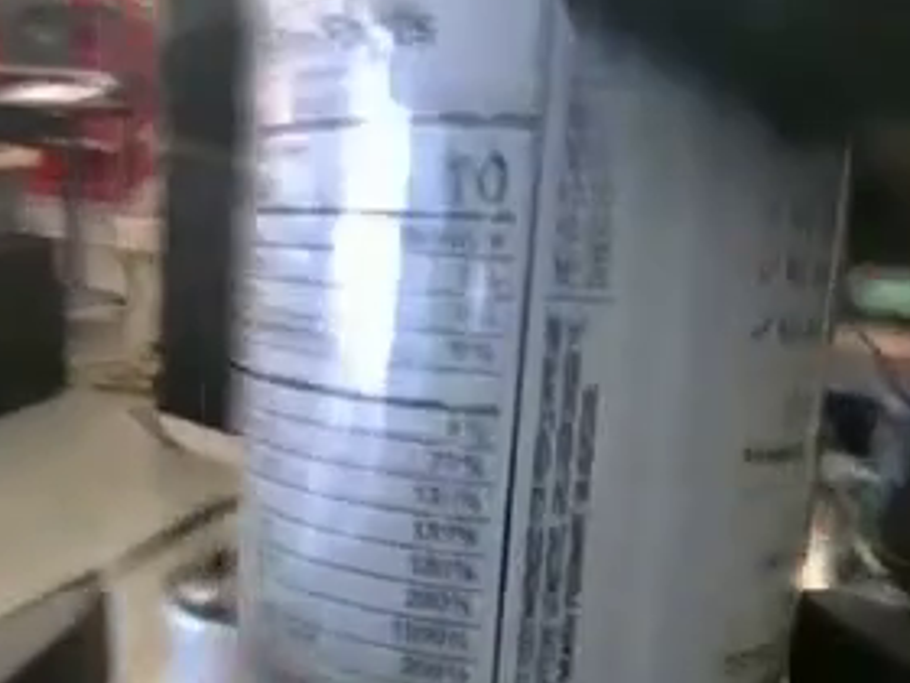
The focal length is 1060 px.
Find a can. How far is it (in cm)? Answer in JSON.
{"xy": [544, 226], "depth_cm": 7.6}
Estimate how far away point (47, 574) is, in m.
2.599
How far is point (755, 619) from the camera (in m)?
0.088
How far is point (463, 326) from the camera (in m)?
0.079
